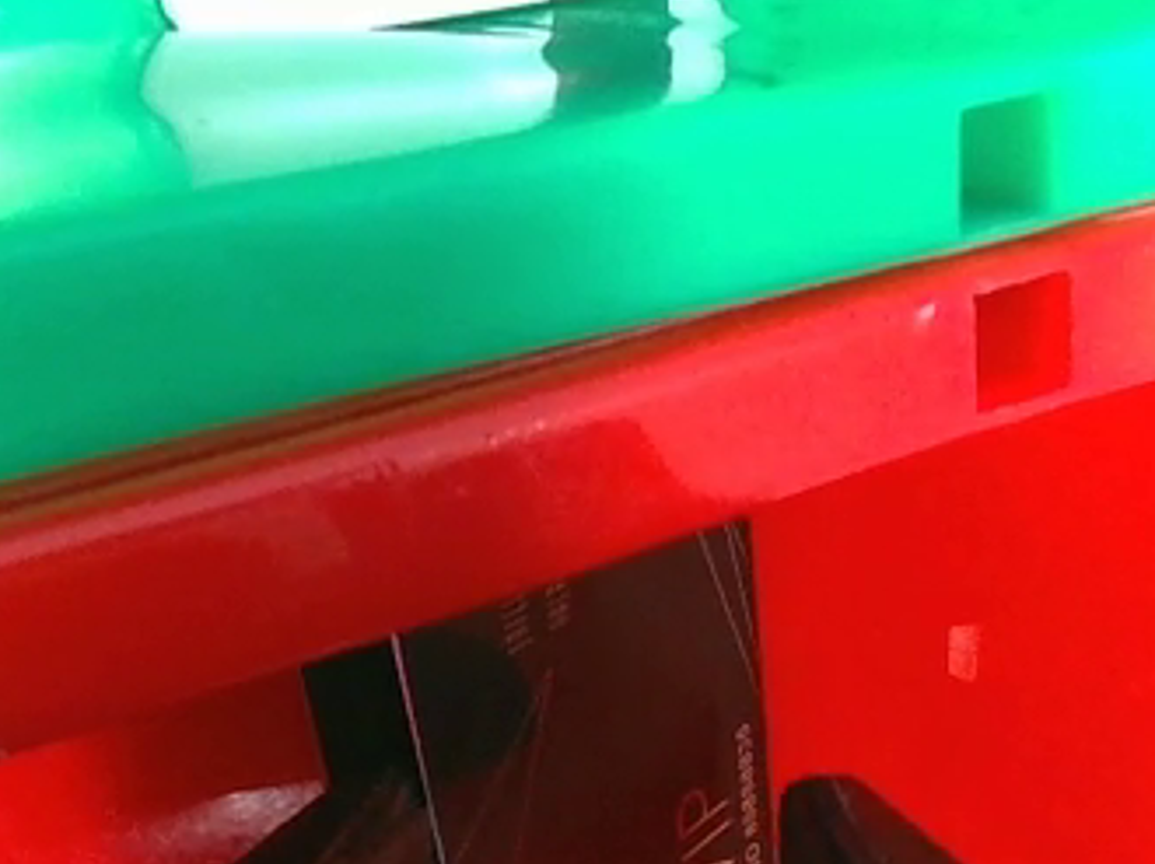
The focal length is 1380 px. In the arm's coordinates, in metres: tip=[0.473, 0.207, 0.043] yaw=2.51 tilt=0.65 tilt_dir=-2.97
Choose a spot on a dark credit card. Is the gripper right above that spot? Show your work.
Dark credit card: at (642, 697)
Where the gripper would land: (587, 765)
Offset right in the picture: about 0.008 m
Offset up in the picture: about 0.006 m
Picture right, in the arm's axes = (cos(yaw), sin(yaw)) = (cos(2.51), sin(2.51)) = (-0.807, 0.590)
Picture up, in the arm's axes = (-sin(yaw), cos(yaw)) = (-0.590, -0.807)
Move = offset right * picture right + offset up * picture up = 0.008 * (-0.807, 0.590) + 0.006 * (-0.590, -0.807) = (-0.010, 0.000) m
Target = tip + move = (0.473, 0.207) + (-0.010, 0.000) = (0.463, 0.207) m
Length of the move = sqrt((-0.010)^2 + 0.000^2) = 0.010 m
Lined up (within 0.02 m)? 0.010 < 0.02, so yes
